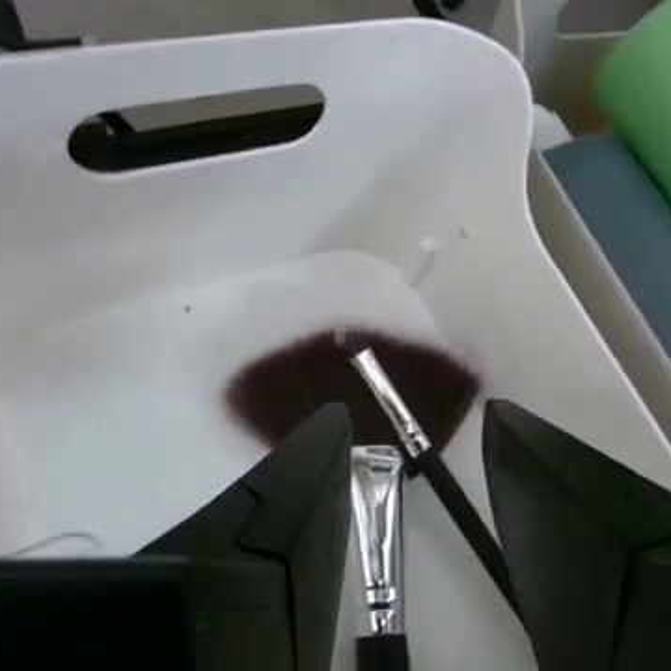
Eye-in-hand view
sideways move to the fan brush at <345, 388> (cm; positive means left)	1.7
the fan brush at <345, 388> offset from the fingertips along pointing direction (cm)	5.8
